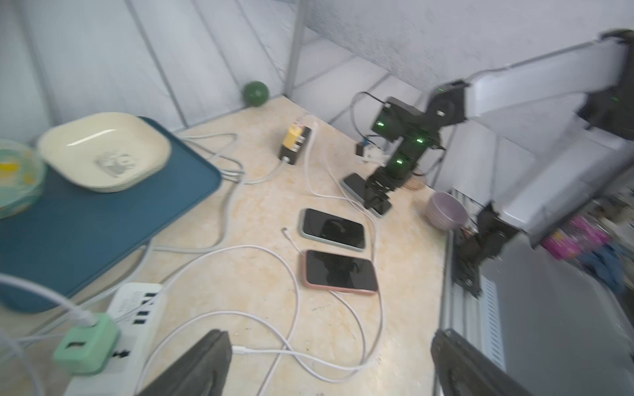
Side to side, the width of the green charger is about 42 millimeters.
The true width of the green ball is 73 millimeters.
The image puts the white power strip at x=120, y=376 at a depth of 225 millimeters.
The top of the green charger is 79 millimeters above the table.
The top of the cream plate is 67 millimeters above the table.
